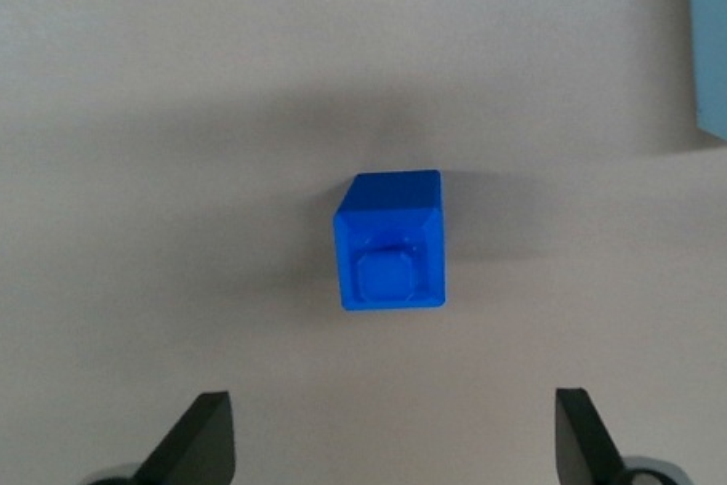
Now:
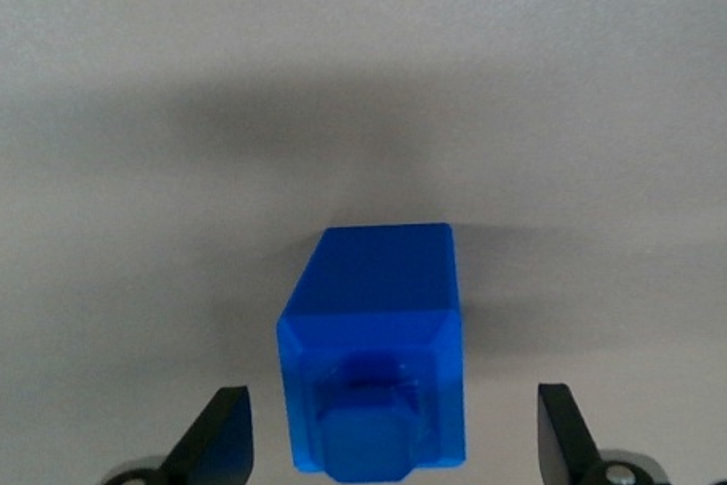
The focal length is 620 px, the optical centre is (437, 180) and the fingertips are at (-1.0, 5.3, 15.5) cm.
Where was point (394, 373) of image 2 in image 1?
[401, 243]
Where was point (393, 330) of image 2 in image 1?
[400, 219]
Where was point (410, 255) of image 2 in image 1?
[412, 183]
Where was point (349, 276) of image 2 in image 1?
[374, 196]
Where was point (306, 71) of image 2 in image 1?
[342, 72]
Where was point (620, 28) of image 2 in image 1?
[548, 40]
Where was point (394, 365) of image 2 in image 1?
[402, 238]
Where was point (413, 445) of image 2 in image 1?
[412, 281]
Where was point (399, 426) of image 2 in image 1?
[404, 267]
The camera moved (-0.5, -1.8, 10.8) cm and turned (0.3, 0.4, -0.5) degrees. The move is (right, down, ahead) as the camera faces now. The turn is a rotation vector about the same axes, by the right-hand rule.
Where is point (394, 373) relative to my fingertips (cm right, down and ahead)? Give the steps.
Same point in image 1: (401, 243)
Lens distortion: small
Without the rotation = (401, 243) rotated by (-0.3, -0.4, 0.5) degrees = (396, 246)
Shift in y = 246 - 373 = -127 px
Pixels from centre = 246 - 180 = 66 px
Depth = (focal length * move down - pixels from centre * move ahead) / shift = (620 * (-1.8) - 66 * 10.8) / (-127) = (-1116 - 712.8) / (-127) = -1828.8 / (-127) = 14.4 cm
Right of the camera = (x - centre x) * depth / focal length = (394 - 437) * 14.4 / 620 = -1.0 cm
Down from the camera = (y - centre y) * depth / focal length = (373 - 180) * 14.4 / 620 = 4.5 cm
From the fingertips = (right, down, depth) - fingertips = (-1.0, 4.5, 14.4) - (-1.0, 5.3, 15.5) = (0.0, -0.8, -1.1) cm
Between the fingers? yes
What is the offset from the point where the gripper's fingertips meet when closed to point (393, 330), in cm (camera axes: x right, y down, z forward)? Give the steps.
Same point in image 1: (400, 219)
Lens distortion: small
Without the rotation = (400, 219) rotated by (-0.3, -0.4, 0.5) degrees = (395, 222)
Shift in y = 222 - 330 = -108 px
Pixels from centre = 222 - 180 = 42 px
Depth = (focal length * move down - pixels from centre * move ahead) / shift = (620 * (-1.8) - 42 * 10.8) / (-108) = (-1116 - 453.6) / (-108) = -1569.6 / (-108) = 14.5 cm
Right of the camera = (x - centre x) * depth / focal length = (393 - 437) * 14.5 / 620 = -1.0 cm
Down from the camera = (y - centre y) * depth / focal length = (330 - 180) * 14.5 / 620 = 3.5 cm
From the fingertips = (right, down, depth) - fingertips = (-1.0, 3.5, 14.5) - (-1.0, 5.3, 15.5) = (0.0, -1.8, -1.0) cm
Between the fingers? no
